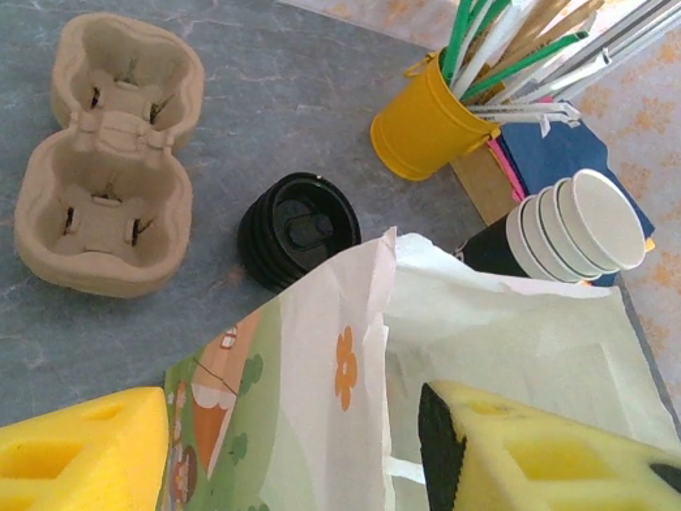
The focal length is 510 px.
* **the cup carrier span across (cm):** 9.3
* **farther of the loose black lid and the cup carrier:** loose black lid
